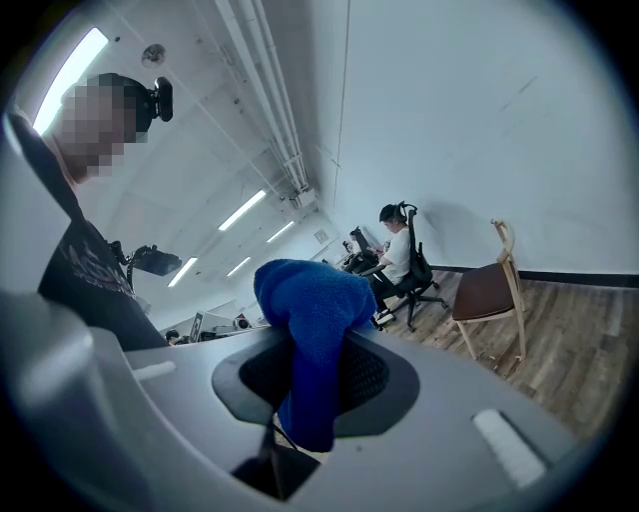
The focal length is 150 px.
How far does the camera sit from the surface at (296, 152)? Reply in plain English. That's 2.23 m.
how far away is the blue cloth seen at (310, 306) from the camera in this shot
Reply in plain English. 0.08 m.
Give the depth of the surface at (200, 260) relative to the camera. Reply in plain English. Looks like 3.98 m.
Need the camera-distance difference: the surface at (390, 187) minus the surface at (439, 331). Reply in plain English. Close to 0.61 m.
Please compare the surface at (361, 122) and the surface at (306, 335) and say which is nearer to the camera. Reply in plain English. The nearer one is the surface at (306, 335).
